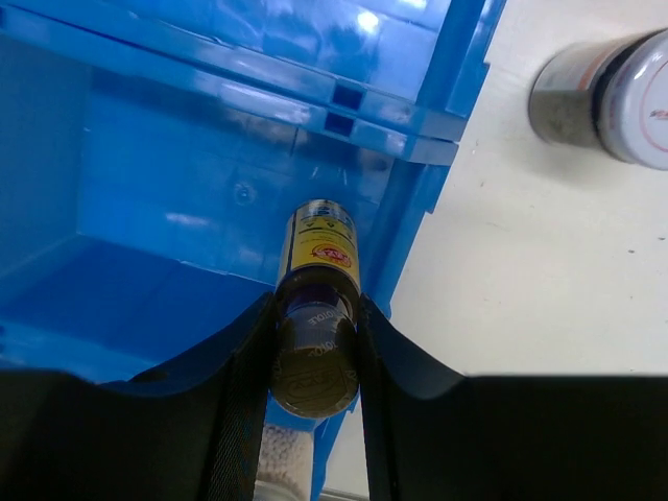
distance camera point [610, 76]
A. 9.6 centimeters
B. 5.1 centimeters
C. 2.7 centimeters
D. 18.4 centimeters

D

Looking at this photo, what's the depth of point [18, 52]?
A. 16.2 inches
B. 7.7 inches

B

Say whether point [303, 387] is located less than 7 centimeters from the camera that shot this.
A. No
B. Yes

A

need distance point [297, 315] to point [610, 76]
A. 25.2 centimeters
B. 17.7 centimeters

B

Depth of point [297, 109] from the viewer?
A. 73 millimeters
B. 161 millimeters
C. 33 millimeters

B

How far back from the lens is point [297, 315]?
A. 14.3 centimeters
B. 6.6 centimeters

A

